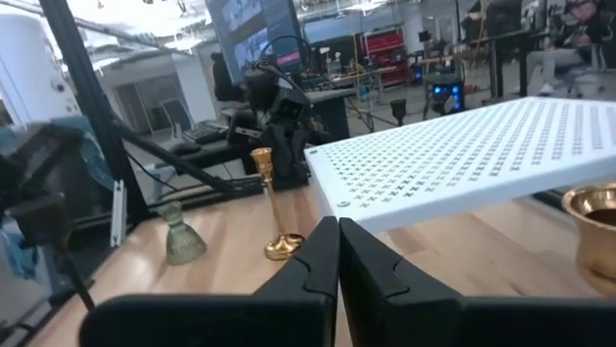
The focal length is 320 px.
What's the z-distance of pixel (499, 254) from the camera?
38.1 cm.

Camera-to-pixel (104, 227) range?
74.9 cm.

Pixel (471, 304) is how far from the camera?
3.5 cm.

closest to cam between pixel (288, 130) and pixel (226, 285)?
Pixel (226, 285).

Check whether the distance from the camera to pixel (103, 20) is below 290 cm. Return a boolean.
False

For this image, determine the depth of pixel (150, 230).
69.0 cm.

